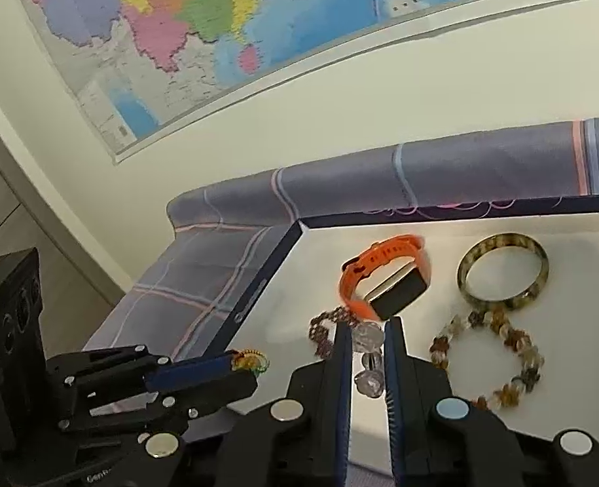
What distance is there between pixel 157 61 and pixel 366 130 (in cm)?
30.4

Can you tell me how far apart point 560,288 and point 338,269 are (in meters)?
0.182

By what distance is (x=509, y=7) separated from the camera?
0.217 metres

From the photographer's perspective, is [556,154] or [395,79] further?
[395,79]

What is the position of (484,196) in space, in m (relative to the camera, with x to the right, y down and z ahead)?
(0.155, -0.040, 0.310)

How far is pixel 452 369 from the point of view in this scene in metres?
0.212

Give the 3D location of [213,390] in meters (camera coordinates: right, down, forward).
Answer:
(-0.047, 0.077, 0.199)

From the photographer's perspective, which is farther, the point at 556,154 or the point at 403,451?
the point at 556,154

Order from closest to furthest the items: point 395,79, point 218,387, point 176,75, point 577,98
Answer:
point 218,387 < point 577,98 < point 395,79 < point 176,75

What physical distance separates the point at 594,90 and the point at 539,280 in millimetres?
153

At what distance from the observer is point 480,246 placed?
0.254 metres

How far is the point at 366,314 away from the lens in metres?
0.267

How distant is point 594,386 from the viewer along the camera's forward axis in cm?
15.1

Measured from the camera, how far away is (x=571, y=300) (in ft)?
0.629

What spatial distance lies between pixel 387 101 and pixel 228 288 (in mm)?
246

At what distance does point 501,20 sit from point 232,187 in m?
0.405

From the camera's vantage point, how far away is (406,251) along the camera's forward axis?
29.5 centimetres

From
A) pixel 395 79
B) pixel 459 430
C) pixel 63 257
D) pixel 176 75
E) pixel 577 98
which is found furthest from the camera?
pixel 63 257

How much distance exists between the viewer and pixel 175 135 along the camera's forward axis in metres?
0.575

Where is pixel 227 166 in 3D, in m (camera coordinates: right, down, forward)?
(-0.103, -0.107, 0.554)

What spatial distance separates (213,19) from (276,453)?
0.421 metres

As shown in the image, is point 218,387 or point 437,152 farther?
point 437,152

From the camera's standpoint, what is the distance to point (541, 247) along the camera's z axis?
0.220 meters
